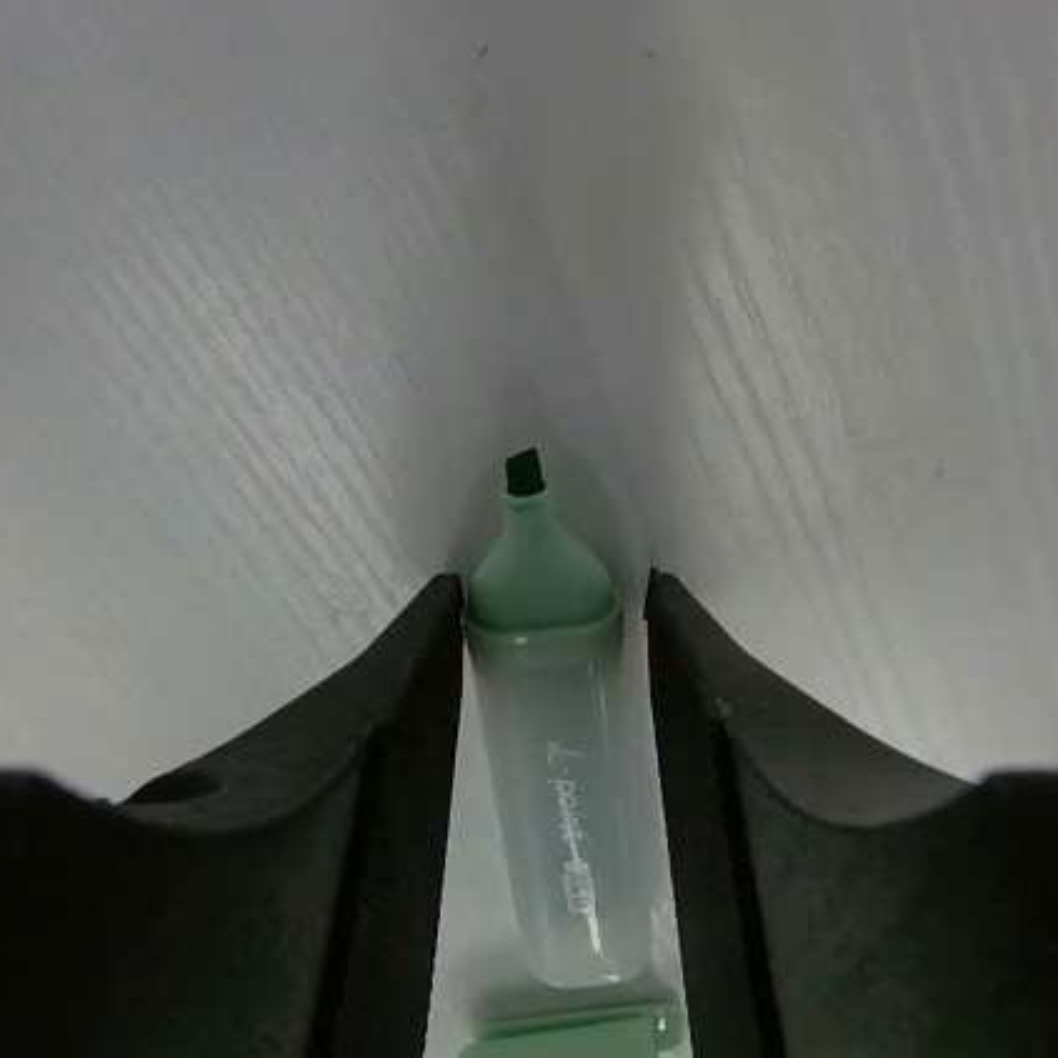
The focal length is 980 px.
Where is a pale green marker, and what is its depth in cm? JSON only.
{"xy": [544, 601], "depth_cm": 14.2}
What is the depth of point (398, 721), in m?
0.09
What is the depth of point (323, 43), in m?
0.12
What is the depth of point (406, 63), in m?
0.12
